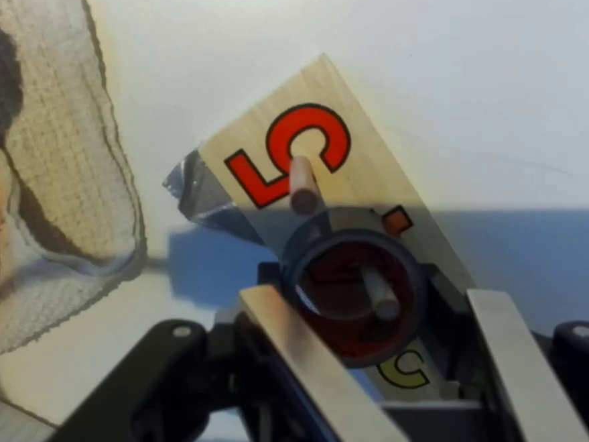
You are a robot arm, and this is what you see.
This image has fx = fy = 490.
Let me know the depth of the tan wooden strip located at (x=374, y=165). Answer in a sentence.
The camera is separated from the tan wooden strip located at (x=374, y=165) by 16.8 cm.
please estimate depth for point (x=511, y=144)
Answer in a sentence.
Measured from the camera, point (x=511, y=144) is 17.6 cm away.
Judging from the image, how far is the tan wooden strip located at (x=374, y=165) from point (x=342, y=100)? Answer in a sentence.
The actual distance between the tan wooden strip located at (x=374, y=165) and point (x=342, y=100) is close to 2.4 cm.
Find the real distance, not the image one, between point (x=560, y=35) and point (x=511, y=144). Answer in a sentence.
The actual distance between point (x=560, y=35) and point (x=511, y=144) is close to 3.7 cm.
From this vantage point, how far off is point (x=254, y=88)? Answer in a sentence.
In this image, the depth of point (x=254, y=88) is roughly 17.2 cm.
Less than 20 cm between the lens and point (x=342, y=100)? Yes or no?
yes
